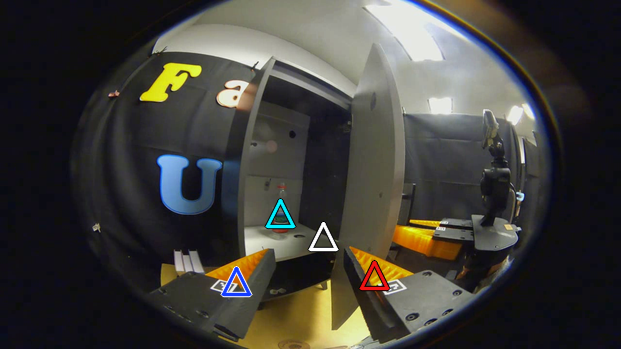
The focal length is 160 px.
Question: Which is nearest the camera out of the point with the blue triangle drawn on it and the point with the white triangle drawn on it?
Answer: the point with the blue triangle drawn on it

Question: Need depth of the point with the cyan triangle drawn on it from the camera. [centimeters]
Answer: 51.4 centimetres

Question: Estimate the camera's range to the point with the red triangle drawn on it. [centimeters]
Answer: 8.6 centimetres

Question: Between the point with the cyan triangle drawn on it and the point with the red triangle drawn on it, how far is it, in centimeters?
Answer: 45.7 centimetres

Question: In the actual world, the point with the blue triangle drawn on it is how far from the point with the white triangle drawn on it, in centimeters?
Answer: 53.0 centimetres

